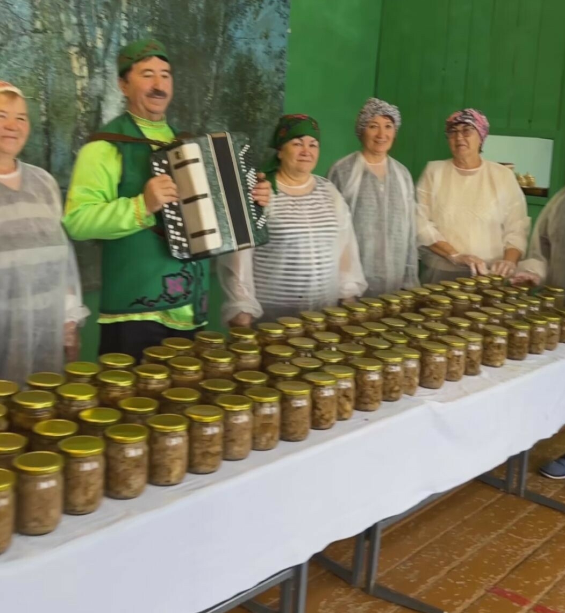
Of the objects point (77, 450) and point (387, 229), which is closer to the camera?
point (77, 450)

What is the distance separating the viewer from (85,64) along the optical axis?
3.15m

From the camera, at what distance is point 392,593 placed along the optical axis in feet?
6.80

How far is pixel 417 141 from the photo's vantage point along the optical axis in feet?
15.2

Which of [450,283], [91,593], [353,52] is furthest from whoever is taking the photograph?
[353,52]

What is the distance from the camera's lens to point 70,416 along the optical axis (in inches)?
50.8

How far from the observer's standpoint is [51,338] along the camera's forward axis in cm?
191

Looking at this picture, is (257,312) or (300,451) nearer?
(300,451)

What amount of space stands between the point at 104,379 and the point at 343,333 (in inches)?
29.2

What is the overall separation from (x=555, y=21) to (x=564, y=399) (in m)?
2.58

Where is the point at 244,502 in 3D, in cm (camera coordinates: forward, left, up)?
(132, 7, -35)

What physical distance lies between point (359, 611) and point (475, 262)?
1324mm

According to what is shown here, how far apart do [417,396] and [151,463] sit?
2.47ft

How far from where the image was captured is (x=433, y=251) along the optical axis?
2914mm

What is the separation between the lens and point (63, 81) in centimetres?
310

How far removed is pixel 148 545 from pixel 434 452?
0.82m

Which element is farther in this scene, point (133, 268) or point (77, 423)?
point (133, 268)

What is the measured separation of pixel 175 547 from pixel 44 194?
3.39 ft

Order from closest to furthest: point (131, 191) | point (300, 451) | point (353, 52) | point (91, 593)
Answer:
point (91, 593) → point (300, 451) → point (131, 191) → point (353, 52)

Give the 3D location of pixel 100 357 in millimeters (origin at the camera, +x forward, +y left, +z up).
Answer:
(1534, 376, -105)

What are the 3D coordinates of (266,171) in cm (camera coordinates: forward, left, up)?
(238, 5, 43)

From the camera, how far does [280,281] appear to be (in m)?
2.36

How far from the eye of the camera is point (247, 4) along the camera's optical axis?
3.84 m
